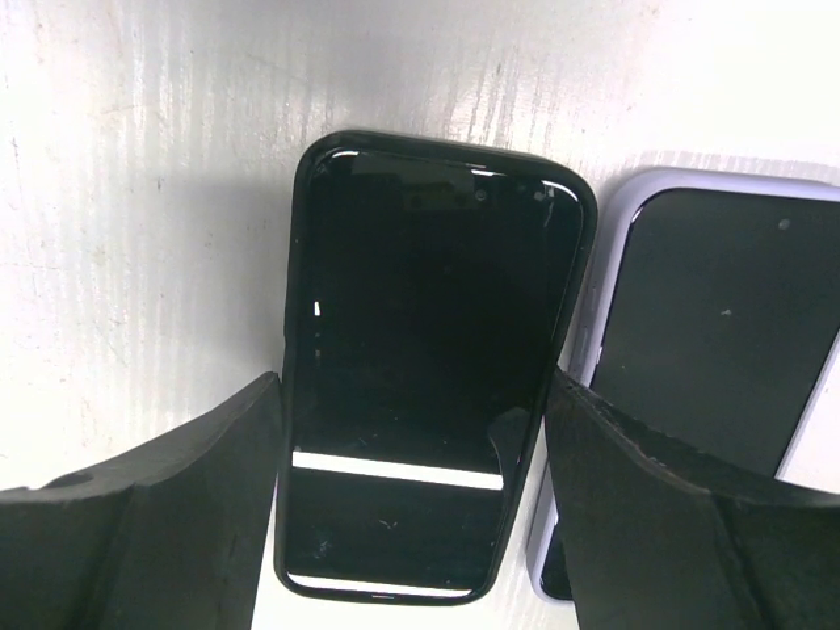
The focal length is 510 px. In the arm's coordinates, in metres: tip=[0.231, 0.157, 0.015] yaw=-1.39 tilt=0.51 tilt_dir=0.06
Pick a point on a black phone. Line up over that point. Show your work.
Black phone: pixel (439, 252)
Going straight down, the gripper lands at: (416, 382)
Offset right in the picture ≈ 0.006 m
Offset up in the picture ≈ 0.040 m
Picture right, in the arm's axes = (cos(yaw), sin(yaw)) = (cos(-1.39), sin(-1.39)) = (0.180, -0.984)
Picture up, in the arm's axes = (-sin(yaw), cos(yaw)) = (0.984, 0.180)
Move = offset right × picture right + offset up × picture up = 0.006 × (0.180, -0.984) + 0.040 × (0.984, 0.180) = (0.040, 0.001) m
Target = tip + move = (0.231, 0.157) + (0.040, 0.001) = (0.271, 0.158) m
Distance to move = √(0.040² + 0.001²) = 0.040 m
Lined up already (within 0.02 m)? 0.040 ≥ 0.02, so no
